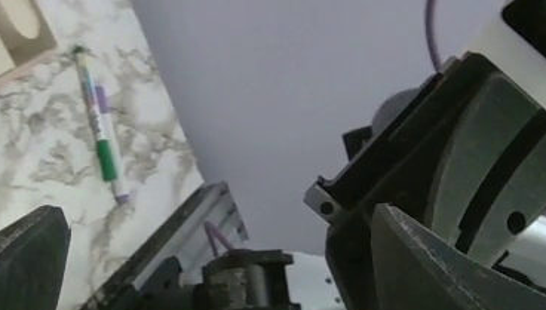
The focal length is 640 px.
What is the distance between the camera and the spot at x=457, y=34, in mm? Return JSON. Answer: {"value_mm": 787}
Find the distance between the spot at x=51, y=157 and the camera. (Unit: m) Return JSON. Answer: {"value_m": 0.557}
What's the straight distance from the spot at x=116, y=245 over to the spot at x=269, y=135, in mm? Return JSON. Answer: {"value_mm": 315}
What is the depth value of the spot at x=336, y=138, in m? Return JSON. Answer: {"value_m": 0.853}
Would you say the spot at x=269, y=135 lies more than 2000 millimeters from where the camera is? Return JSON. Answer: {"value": false}
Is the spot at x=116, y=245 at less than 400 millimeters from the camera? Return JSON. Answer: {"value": false}
